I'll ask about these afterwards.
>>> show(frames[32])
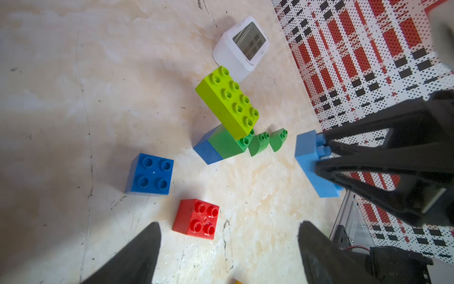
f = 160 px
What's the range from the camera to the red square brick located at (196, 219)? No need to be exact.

160 mm

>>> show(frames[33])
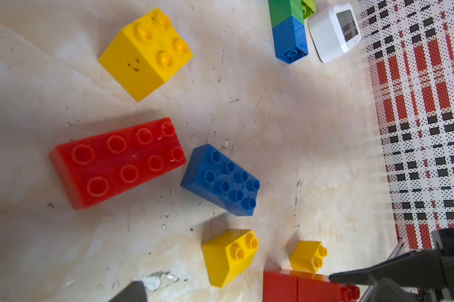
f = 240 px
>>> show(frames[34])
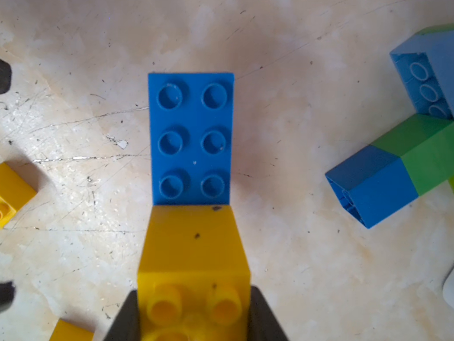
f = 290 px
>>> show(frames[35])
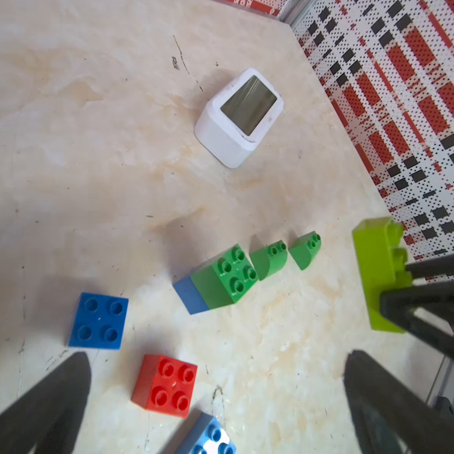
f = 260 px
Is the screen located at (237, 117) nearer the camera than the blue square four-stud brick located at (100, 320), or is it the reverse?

the blue square four-stud brick

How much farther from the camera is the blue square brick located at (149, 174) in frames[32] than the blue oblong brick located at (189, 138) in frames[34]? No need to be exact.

33 mm

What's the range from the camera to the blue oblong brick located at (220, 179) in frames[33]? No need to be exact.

183 mm

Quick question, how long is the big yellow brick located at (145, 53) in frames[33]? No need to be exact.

47 mm

